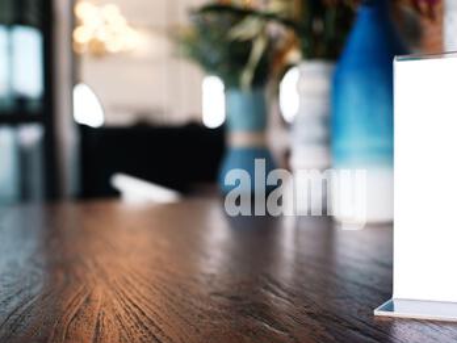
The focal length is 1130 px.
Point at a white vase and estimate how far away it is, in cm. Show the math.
Pixel: (311, 133)
Edge pixels: (306, 212), (317, 61)
Apparent size = sqrt((317 - 306)^2 + (212 - 61)^2) = 151 px
True size ≈ 18.4 cm
Depth = focal length * true size / apparent size = 1130 * 18.4 / 151 = 137.7 cm
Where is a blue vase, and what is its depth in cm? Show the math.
Pixel: (246, 141)
Edge pixels: (246, 91), (246, 192)
Apparent size = 192 - 91 = 101 px
True size ≈ 15.1 cm
Depth = focal length * true size / apparent size = 1130 * 15.1 / 101 = 168.9 cm
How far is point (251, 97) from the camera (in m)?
1.717
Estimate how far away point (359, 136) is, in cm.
118.4
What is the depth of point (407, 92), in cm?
76.6
